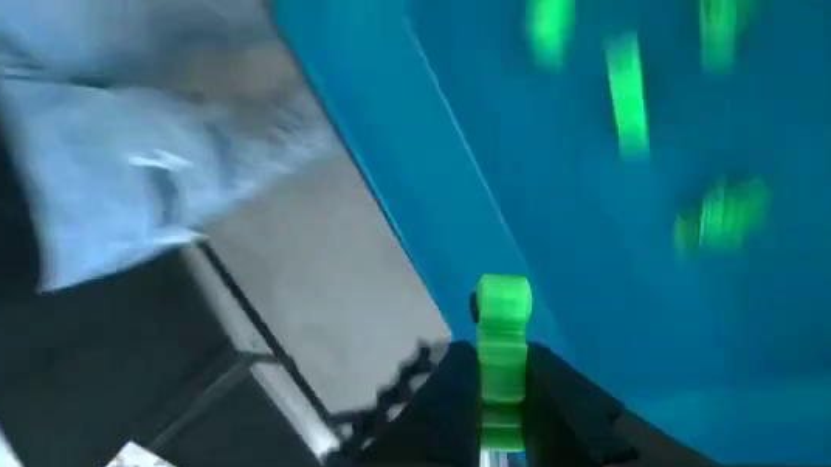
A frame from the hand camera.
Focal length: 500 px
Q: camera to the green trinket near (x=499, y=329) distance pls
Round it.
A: 4 inches
